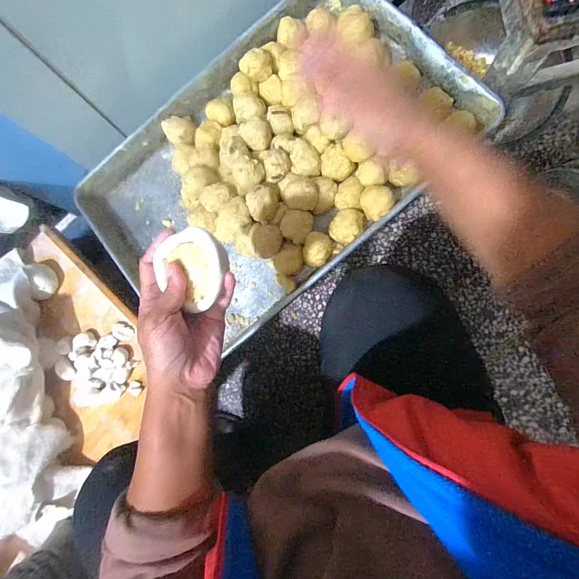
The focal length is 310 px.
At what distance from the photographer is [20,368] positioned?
18.67 inches

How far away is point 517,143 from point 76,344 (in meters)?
1.024

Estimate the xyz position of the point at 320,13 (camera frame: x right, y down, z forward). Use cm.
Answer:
(5.1, -44.7, 49.7)

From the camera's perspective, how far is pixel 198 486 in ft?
0.919

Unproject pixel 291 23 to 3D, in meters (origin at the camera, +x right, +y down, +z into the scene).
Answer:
(0.004, -0.433, 0.499)

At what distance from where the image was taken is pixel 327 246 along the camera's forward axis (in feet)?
1.514

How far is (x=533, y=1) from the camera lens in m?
0.337

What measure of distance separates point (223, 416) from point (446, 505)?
0.664m

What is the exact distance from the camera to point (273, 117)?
492 millimetres

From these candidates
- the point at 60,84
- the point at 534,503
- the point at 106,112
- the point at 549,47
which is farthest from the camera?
the point at 106,112

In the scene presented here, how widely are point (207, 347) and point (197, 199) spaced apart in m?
0.302

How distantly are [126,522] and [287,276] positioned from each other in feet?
1.091

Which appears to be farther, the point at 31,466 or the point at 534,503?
the point at 31,466

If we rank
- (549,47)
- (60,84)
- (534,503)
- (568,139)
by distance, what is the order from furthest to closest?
(568,139) → (60,84) → (549,47) → (534,503)

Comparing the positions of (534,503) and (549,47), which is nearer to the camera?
(534,503)

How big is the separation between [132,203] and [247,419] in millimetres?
534

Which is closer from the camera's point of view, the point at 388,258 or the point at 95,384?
the point at 95,384

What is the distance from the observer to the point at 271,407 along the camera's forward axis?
0.741 meters

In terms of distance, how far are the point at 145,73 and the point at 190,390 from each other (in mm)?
518

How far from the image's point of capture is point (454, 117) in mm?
447

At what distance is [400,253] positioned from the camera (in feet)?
2.411

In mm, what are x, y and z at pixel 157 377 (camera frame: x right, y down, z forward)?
(-118, 78, 274)

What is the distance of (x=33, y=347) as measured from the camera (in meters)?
0.495
